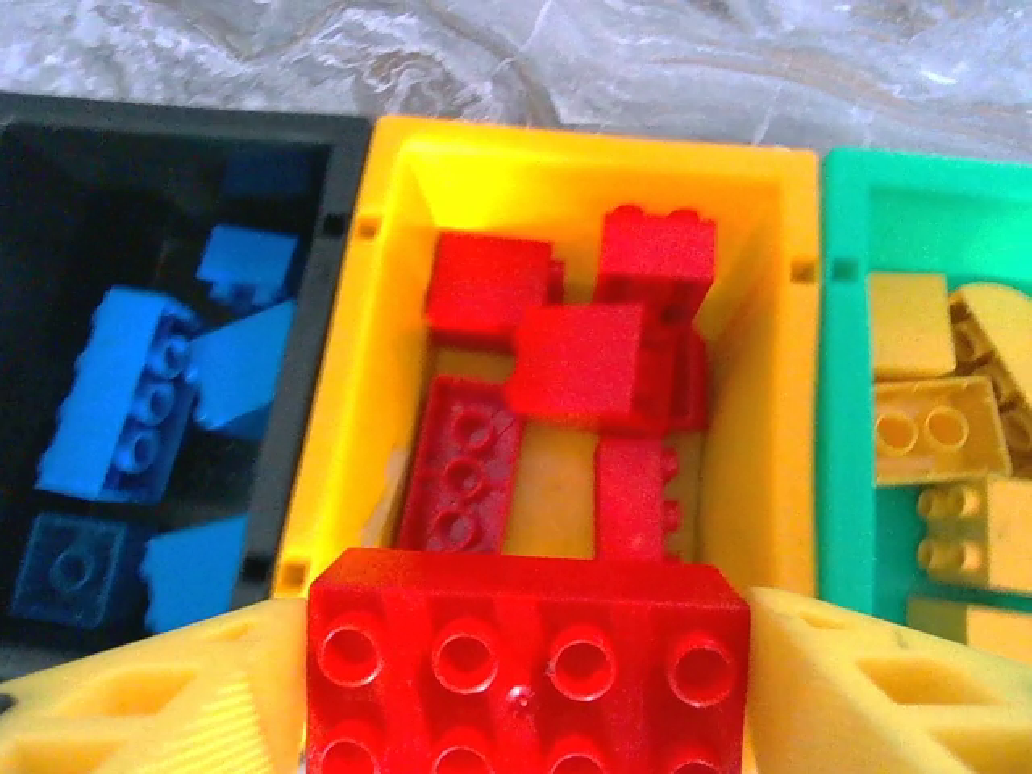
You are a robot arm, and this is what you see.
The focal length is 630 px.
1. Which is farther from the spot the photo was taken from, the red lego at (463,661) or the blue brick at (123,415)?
The blue brick.
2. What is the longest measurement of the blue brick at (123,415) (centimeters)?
6.5 cm.
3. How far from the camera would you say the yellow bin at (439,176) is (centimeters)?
18.2 cm.
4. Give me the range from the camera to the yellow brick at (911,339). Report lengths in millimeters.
194 mm.
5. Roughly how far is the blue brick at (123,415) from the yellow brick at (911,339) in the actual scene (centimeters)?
24.3 cm.
